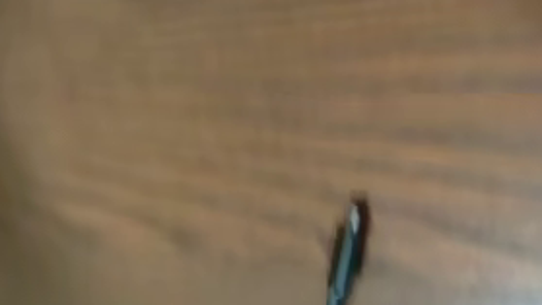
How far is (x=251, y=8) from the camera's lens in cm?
24.2

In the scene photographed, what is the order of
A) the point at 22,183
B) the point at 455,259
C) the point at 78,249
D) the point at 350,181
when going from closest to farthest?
the point at 455,259 → the point at 350,181 → the point at 78,249 → the point at 22,183

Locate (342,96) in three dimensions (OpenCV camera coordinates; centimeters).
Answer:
(2.5, -1.9, 21.7)

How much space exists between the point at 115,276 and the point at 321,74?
0.518 feet

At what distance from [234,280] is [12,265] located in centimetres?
18.5

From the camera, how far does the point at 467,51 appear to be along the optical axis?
0.186 metres

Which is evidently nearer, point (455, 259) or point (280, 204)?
point (455, 259)

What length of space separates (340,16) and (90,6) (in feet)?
0.471

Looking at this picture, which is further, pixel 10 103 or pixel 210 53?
pixel 10 103

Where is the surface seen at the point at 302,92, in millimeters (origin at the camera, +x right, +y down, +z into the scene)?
(12, -21, 229)

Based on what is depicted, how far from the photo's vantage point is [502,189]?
181 millimetres

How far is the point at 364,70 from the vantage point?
0.210 metres

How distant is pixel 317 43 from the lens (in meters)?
0.223

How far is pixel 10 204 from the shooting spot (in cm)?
37.6

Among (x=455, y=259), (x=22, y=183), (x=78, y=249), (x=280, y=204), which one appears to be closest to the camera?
(x=455, y=259)

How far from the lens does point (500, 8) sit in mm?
179

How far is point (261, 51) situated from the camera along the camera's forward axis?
24.0 centimetres

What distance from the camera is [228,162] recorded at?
0.839ft

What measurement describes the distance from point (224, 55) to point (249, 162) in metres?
0.043

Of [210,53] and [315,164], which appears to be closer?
[315,164]

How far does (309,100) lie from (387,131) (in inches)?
1.34

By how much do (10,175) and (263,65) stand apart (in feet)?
0.664

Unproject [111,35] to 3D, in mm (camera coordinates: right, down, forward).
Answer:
(-71, -52, 300)
